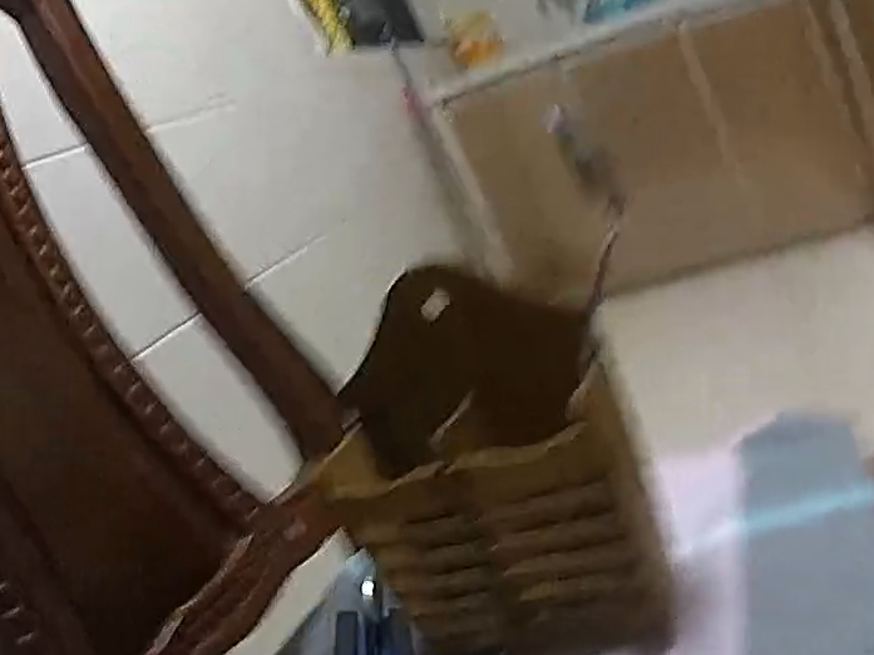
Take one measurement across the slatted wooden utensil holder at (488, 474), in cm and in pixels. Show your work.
Real size ≈ 20.2 cm
Edge pixels: (420, 267), (526, 652)
Apparent size = sqrt((526 - 420)^2 + (652 - 267)^2) = 399 px
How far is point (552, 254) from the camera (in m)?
2.31
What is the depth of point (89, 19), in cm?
101.0
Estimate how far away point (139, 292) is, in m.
1.02
